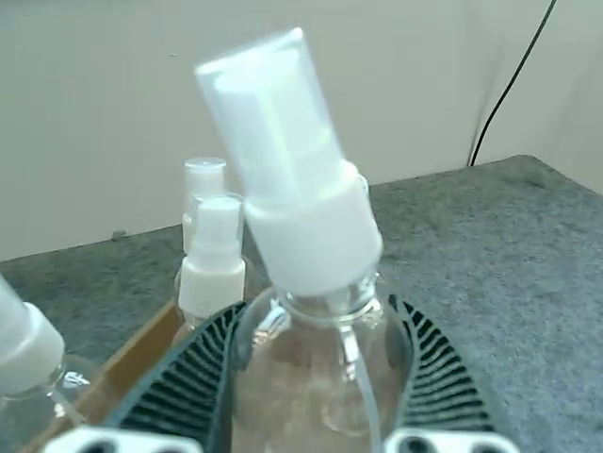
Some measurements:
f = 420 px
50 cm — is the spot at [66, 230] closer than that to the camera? yes
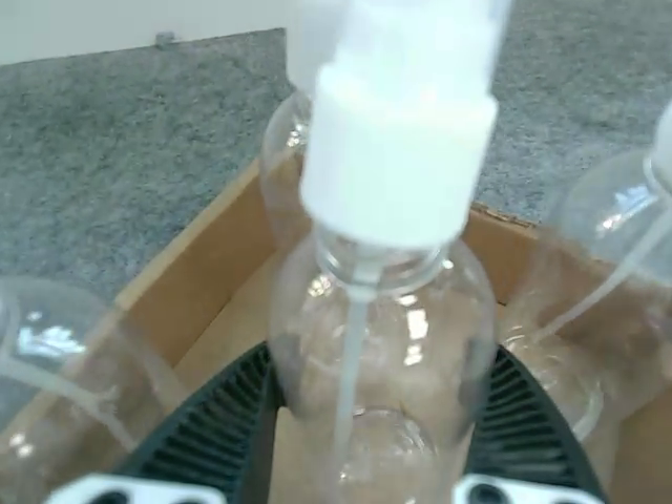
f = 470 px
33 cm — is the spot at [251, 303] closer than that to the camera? yes
